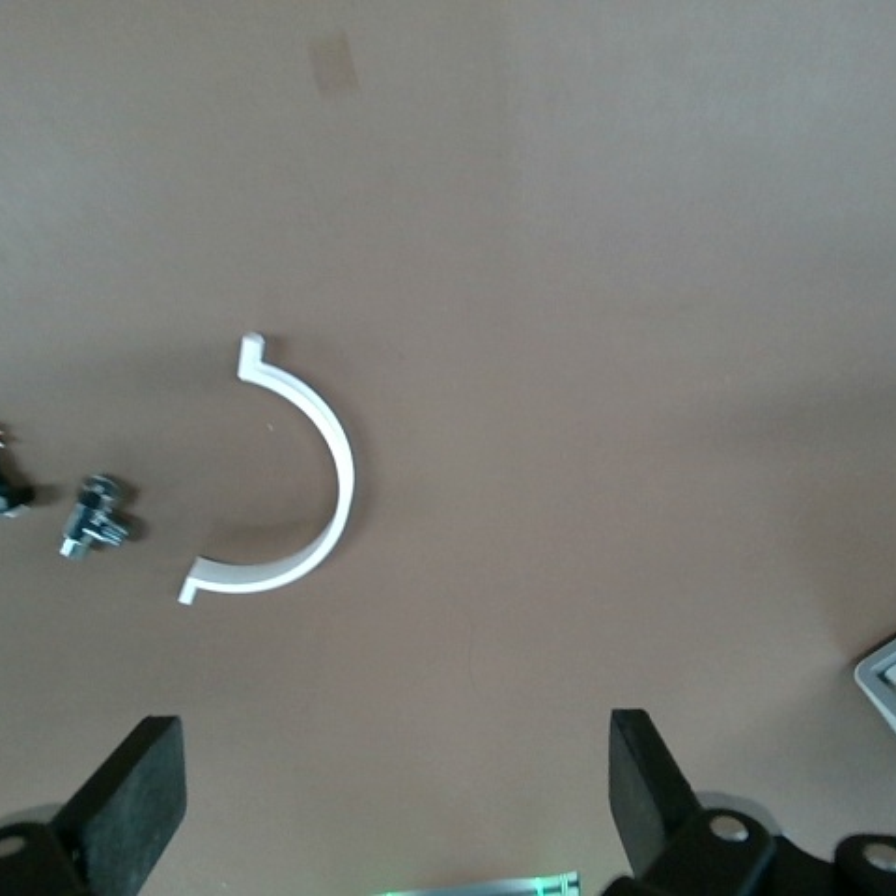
In the left-right direction, the white curved strip at pixel (213, 577) is displaced from the claw by 15 cm left.
Looking through the camera, the white curved strip at pixel (213, 577) is about 51 cm away.
